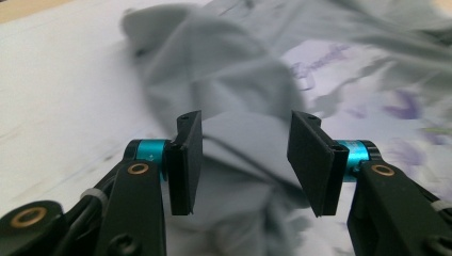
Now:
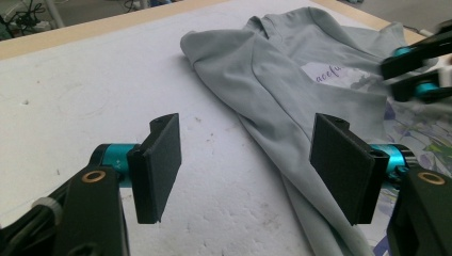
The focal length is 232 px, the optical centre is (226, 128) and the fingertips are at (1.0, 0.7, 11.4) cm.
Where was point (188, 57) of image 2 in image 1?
[133, 42]
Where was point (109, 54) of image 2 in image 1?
[38, 43]
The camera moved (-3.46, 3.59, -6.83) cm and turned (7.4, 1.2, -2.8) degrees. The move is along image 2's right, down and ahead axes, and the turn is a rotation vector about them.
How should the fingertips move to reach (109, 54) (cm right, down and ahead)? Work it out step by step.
Match in image 1: (38, 43)
Lens distortion: small
With the camera's turn undone = (38, 43) rotated by (-7.4, -1.2, 2.8) degrees = (41, 66)
Parallax in x = 41 - 109 = -68 px
Pixels from centre = 41 - 226 = -185 px
Depth = (focal length × move right - pixels from centre × move ahead) / parallax = (232 × (-3.46) - (-185) × (-6.83)) / (-68) = (-802.72 - 1263.55) / (-68) = -2066.27 / (-68) = 30.4 cm
Right of the camera = (x - centre x) × depth / focal length = (109 - 226) × 30.4 / 232 = -15.3 cm
Down from the camera = (y - centre y) × depth / focal length = (54 - 128) × 30.4 / 232 = -9.7 cm
From the fingertips = (right, down, depth) - fingertips = (-15.3, -9.7, 30.4) - (1.0, 0.7, 11.4) = (-16.3, -10.4, 19.0) cm
Is that point where the fingertips would close? no
